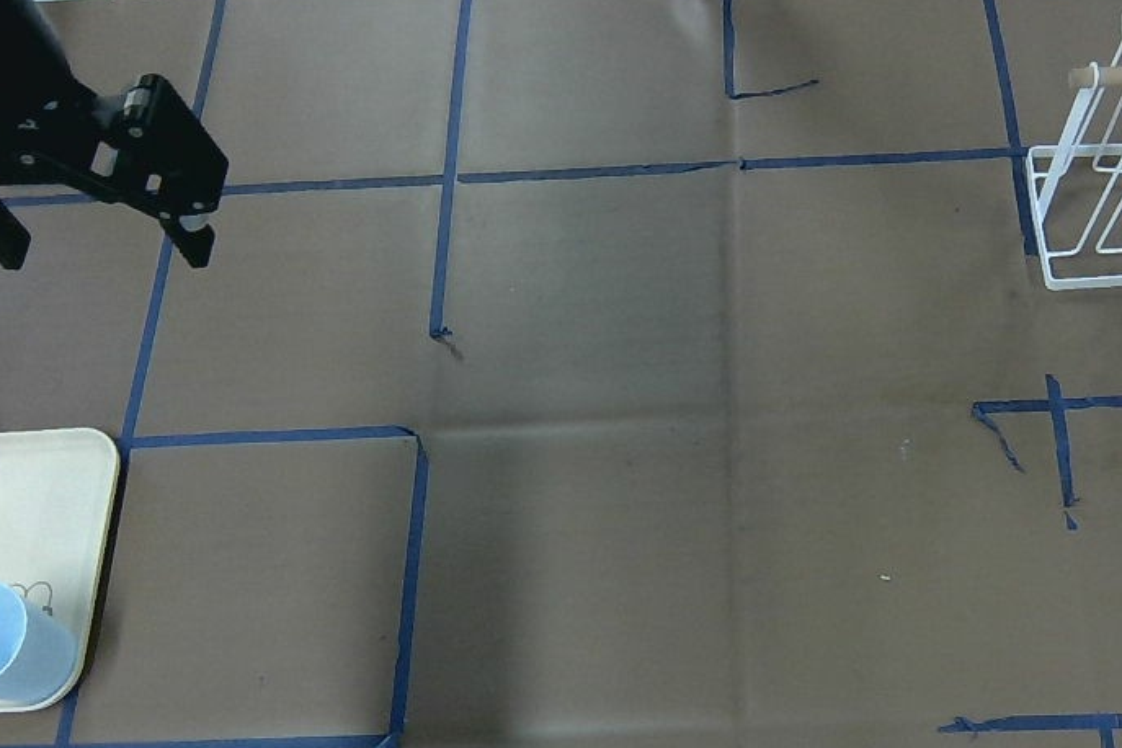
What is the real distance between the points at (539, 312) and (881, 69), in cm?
38.1
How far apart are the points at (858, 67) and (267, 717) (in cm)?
72.5
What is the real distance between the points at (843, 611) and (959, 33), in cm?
54.7
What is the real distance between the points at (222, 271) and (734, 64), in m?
0.483
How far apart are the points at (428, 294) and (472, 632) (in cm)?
29.2
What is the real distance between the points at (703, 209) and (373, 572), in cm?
39.8
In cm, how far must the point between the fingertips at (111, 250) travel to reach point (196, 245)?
5.1
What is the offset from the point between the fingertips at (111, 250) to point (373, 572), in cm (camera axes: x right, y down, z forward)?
4.1, 19.2, 29.1
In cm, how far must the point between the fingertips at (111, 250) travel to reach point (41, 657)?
36.4
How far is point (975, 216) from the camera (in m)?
0.948
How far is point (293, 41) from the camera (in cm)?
107.6
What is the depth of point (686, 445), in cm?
87.4
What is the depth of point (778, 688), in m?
0.797
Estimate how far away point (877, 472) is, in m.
0.862
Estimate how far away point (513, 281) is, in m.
0.947
